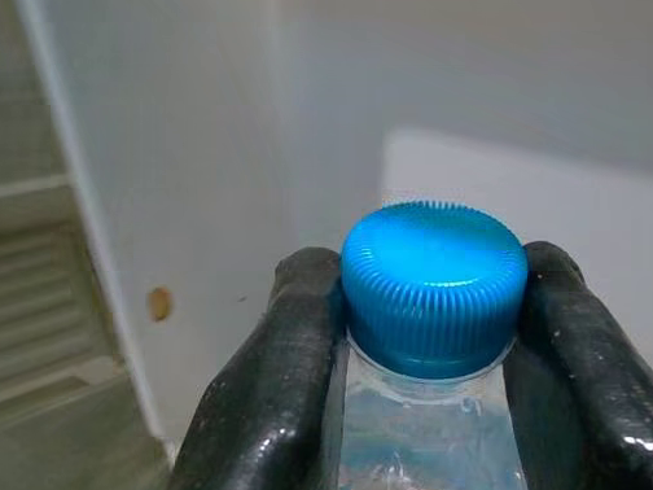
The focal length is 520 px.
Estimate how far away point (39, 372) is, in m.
0.403
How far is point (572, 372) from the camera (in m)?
0.065
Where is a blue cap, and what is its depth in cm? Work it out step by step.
Pixel: (432, 270)
Edge pixels: (343, 290), (522, 290)
Apparent span = 522 - 343 = 179 px
Actual span ~ 2.8 cm
Distance = focal length * actual span / apparent span = 520 * 2.8 / 179 = 8.1 cm
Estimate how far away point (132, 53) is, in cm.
14.8
